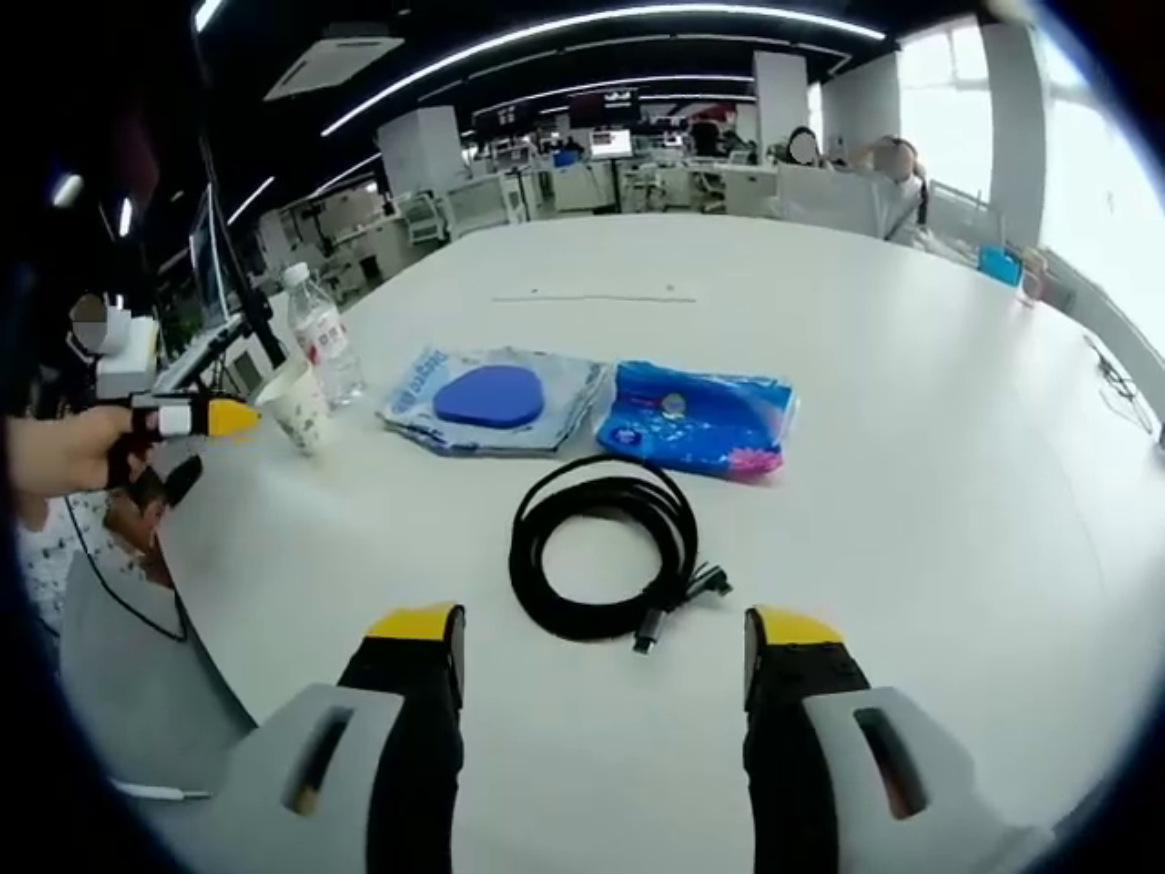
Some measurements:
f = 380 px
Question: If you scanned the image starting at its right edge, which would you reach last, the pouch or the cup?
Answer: the cup

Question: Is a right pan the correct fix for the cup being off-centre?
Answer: no

